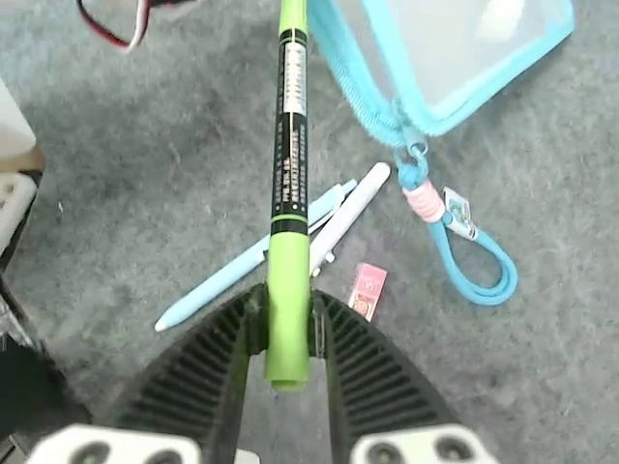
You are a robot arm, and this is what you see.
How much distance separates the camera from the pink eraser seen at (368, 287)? 26.1 centimeters
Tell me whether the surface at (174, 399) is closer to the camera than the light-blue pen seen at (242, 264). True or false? true
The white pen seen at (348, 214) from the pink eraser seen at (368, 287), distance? 4.6 centimeters
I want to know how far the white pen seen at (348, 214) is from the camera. 26.7 centimeters
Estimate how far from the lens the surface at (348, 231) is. 27.5 centimeters
